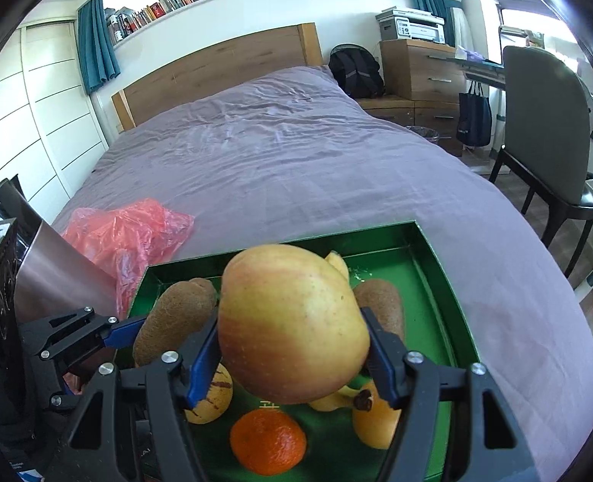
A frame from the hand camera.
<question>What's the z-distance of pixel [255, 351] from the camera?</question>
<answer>Around 0.076 m.</answer>
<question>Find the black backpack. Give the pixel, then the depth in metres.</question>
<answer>[355, 70], 1.158 m</answer>
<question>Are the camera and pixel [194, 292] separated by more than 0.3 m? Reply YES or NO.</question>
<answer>NO.</answer>
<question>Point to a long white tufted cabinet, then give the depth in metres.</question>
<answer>I can't see the long white tufted cabinet here.</answer>
